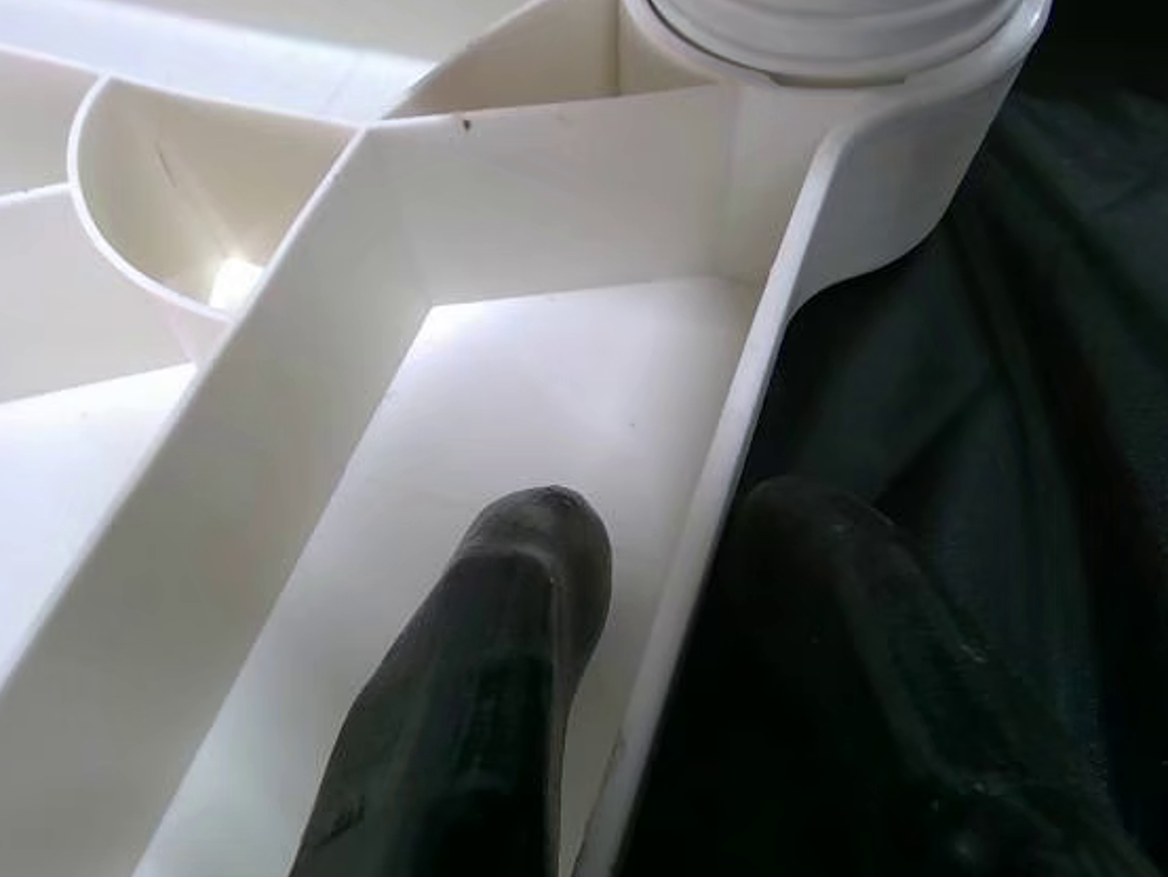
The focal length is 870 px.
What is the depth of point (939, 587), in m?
0.075
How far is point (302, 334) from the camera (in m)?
0.114
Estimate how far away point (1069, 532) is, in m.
0.098
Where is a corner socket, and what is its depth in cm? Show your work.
Location: (838, 15)
Endpoints: (658, 17), (1006, 17)
Size in pixels = 1006 - 658 = 348 px
Physical size ≈ 3.9 cm
Depth = focal length · physical size / size in pixels = 870 · 3.9 / 348 = 9.8 cm
